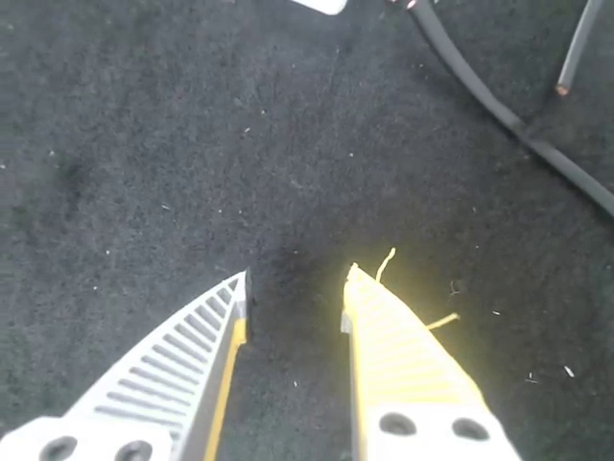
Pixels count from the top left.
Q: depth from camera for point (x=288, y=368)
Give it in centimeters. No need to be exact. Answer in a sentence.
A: From where the picture was taken, point (x=288, y=368) is about 14 cm away.
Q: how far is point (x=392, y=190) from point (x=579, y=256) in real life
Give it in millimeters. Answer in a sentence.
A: The vector from point (x=579, y=256) to point (x=392, y=190) has a length of 65 mm.
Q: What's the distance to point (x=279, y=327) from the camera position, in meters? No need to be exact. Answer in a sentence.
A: Point (x=279, y=327) lies at roughly 0.14 m from the camera.
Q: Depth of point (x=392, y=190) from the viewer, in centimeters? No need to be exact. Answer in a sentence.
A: The camera is separated from point (x=392, y=190) by 14 cm.
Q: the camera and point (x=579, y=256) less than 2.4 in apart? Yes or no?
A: No
